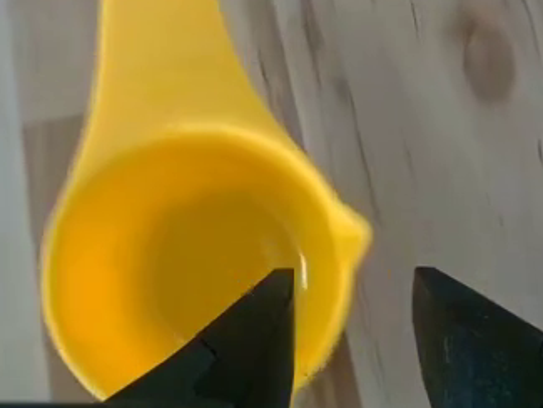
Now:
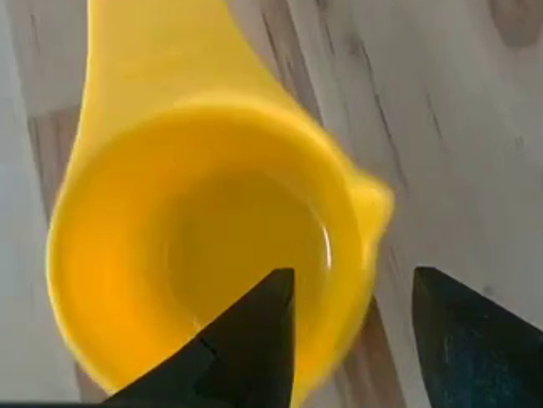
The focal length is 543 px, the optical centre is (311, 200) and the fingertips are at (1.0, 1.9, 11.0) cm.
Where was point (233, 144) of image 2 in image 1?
[225, 169]
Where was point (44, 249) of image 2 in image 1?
[36, 255]
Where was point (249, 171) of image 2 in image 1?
[237, 195]
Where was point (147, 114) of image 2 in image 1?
[150, 135]
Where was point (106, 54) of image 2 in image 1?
[112, 77]
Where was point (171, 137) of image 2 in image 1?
[169, 158]
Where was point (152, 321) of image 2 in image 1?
[137, 332]
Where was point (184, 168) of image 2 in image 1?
[178, 188]
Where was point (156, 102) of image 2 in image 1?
[158, 124]
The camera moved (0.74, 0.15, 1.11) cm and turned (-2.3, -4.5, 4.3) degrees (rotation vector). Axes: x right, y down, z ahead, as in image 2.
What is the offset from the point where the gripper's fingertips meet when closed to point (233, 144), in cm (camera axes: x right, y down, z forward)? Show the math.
Match in image 1: (225, 169)
Lens distortion: small
With the camera's turn undone = (225, 169) rotated by (2.3, 4.5, -4.3) degrees = (265, 152)
Disparity in x = 265 - 233 = 32 px
Pixels from centre = 265 - 311 = -46 px
Depth = (focal length * move right - pixels from centre * move ahead) / disparity = (543 * 0.74 - (-46) * 1.11) / 32 = (401.82 - (-51.06)) / 32 = 452.88 / 32 = 14.2 cm
Right of the camera = (x - centre x) * depth / focal length = (233 - 311) * 14.2 / 543 = -2.0 cm
Down from the camera = (y - centre y) * depth / focal length = (144 - 200) * 14.2 / 543 = -1.5 cm
Offset = (right, down, depth) - fingertips = (-2.0, -1.5, 14.2) - (1.0, 1.9, 11.0) = (-3.0, -3.4, 3.2) cm
Between the fingers? no
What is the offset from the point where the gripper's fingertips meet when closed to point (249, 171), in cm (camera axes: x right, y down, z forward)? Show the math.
Match in image 1: (237, 195)
Lens distortion: small
With the camera's turn undone = (237, 195) rotated by (2.3, 4.5, -4.3) degrees = (279, 177)
Disparity in x = 279 - 249 = 30 px
Pixels from centre = 279 - 311 = -32 px
Depth = (focal length * move right - pixels from centre * move ahead) / disparity = (543 * 0.74 - (-32) * 1.11) / 30 = (401.82 - (-35.52)) / 30 = 437.34 / 30 = 14.6 cm
Right of the camera = (x - centre x) * depth / focal length = (249 - 311) * 14.6 / 543 = -1.7 cm
Down from the camera = (y - centre y) * depth / focal length = (171 - 200) * 14.6 / 543 = -0.8 cm
Offset = (right, down, depth) - fingertips = (-1.7, -0.8, 14.6) - (1.0, 1.9, 11.0) = (-2.7, -2.7, 3.6) cm
Between the fingers? no
